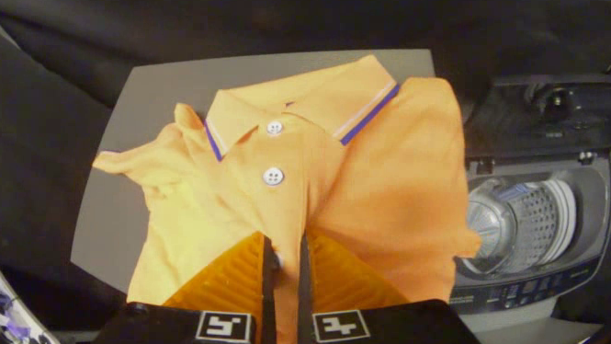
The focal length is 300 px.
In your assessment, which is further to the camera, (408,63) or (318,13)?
(318,13)

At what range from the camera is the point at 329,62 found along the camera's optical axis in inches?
10.78

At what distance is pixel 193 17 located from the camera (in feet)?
1.756

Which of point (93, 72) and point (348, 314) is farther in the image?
point (93, 72)

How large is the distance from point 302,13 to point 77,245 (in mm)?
604

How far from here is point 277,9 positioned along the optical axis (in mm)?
511

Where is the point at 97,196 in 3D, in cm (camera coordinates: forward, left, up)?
(26.7, 22.4, -4.4)

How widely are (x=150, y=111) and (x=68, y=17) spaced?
0.588 metres

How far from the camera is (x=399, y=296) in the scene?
9.3 cm

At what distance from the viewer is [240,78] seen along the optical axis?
0.286m

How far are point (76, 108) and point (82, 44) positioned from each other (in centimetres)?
30.2

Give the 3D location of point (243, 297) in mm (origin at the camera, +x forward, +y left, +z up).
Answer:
(94, 20, -52)

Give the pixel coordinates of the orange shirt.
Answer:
(299, 176)

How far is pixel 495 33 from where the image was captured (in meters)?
0.513

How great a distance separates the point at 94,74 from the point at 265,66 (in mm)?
851

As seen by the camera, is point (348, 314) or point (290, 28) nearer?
point (348, 314)

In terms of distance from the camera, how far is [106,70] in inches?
29.35

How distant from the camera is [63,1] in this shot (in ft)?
1.331
